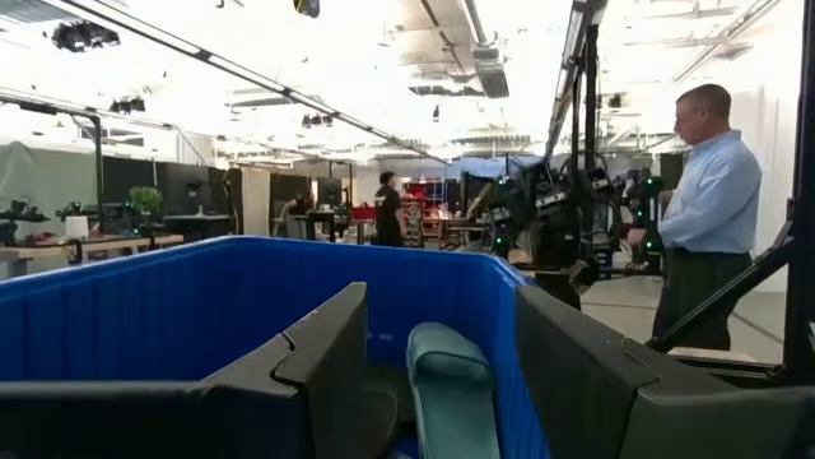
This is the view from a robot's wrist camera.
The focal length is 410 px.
In the gripper's forward direction, the gap from the tips to the sage green slide measures 31.0 cm.
In the photo, the sage green slide is found to the right of the gripper.
